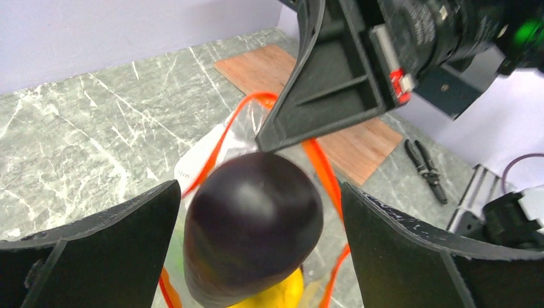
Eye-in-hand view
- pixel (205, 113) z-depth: 56.9 centimetres
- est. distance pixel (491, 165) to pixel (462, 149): 7.5 centimetres
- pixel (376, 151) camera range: 61.1 centimetres
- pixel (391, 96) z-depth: 16.6 centimetres
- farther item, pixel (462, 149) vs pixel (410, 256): pixel (462, 149)
